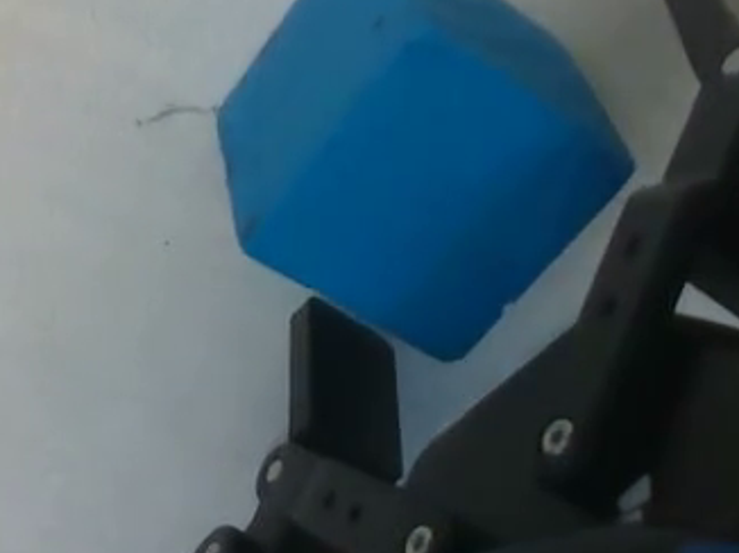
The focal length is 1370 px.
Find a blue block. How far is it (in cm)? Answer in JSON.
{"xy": [422, 148], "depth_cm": 22.0}
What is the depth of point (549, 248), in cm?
23.5
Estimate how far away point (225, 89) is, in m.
0.265
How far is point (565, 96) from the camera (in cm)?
23.1
